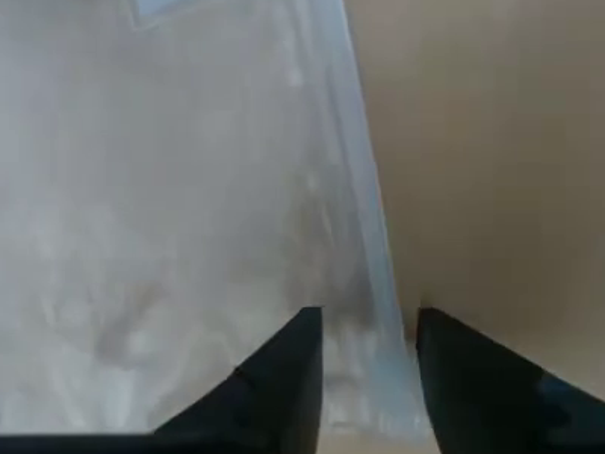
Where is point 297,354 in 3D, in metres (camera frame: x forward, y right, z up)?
(0.078, -0.001, -0.020)

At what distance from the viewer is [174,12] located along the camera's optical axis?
0.109m

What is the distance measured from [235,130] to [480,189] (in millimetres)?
55

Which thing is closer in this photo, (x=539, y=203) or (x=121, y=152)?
(x=539, y=203)

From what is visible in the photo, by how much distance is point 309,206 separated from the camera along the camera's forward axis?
11.1 cm

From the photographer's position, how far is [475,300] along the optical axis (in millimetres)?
105

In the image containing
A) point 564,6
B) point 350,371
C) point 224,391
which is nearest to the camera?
point 224,391

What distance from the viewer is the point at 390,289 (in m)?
0.109

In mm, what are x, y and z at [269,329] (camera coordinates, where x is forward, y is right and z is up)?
(120, -8, -25)

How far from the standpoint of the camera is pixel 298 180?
11.0 cm

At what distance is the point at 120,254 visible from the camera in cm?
12.7

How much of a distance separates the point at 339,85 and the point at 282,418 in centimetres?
6.9

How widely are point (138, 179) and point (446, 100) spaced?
7.4cm

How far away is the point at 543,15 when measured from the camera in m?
0.090

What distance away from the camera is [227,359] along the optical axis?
12.5cm

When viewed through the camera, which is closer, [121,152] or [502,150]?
[502,150]

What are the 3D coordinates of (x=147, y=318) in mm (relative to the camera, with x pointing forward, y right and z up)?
(129, -40, -24)

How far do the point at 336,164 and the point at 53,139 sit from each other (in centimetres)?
7.2

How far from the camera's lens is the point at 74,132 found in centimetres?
12.3

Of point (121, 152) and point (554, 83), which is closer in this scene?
point (554, 83)

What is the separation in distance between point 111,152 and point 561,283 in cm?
10.7

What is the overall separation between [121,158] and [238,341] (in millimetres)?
53

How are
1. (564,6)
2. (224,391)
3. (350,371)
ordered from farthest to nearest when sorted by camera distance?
(350,371)
(564,6)
(224,391)
